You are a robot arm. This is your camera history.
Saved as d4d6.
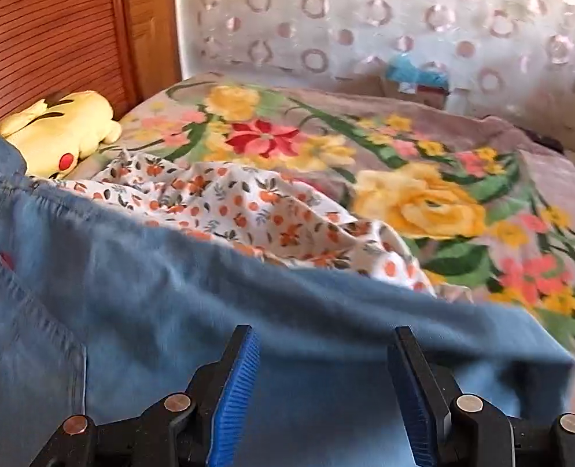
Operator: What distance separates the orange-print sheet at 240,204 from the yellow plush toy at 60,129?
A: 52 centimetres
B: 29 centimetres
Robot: A
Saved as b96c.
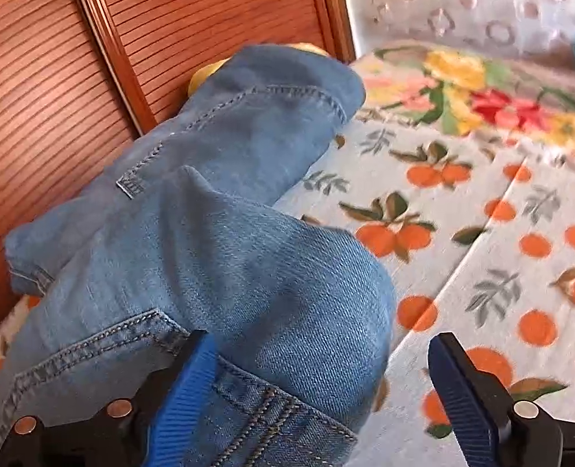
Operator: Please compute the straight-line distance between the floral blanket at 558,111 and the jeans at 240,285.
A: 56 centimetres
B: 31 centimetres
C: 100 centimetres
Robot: C
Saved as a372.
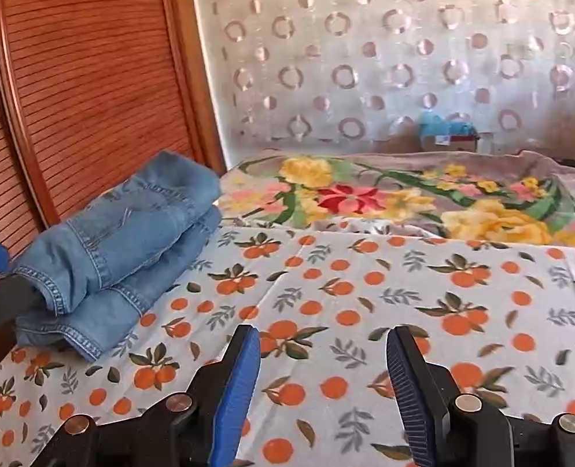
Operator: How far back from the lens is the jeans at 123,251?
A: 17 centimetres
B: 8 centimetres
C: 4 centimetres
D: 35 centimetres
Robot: D
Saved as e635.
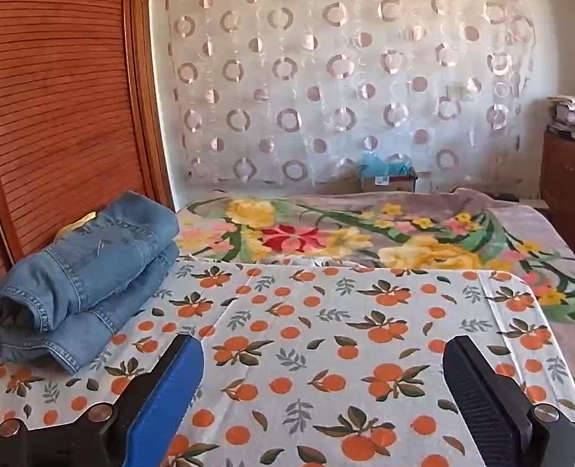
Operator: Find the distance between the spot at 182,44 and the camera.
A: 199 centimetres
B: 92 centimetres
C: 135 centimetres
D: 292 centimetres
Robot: A
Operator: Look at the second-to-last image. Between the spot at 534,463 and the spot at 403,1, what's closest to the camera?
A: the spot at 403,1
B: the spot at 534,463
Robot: B
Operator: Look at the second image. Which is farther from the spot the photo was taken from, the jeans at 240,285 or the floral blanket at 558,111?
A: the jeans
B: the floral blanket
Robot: B
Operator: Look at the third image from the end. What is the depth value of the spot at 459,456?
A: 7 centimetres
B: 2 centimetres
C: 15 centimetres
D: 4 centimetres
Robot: C
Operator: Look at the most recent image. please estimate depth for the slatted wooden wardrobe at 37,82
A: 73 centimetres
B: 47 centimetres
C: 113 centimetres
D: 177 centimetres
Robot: A
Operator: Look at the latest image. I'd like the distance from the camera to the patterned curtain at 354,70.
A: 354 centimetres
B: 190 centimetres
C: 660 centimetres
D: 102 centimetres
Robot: B
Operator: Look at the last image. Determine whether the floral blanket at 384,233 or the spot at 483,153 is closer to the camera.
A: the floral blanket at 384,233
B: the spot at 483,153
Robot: A
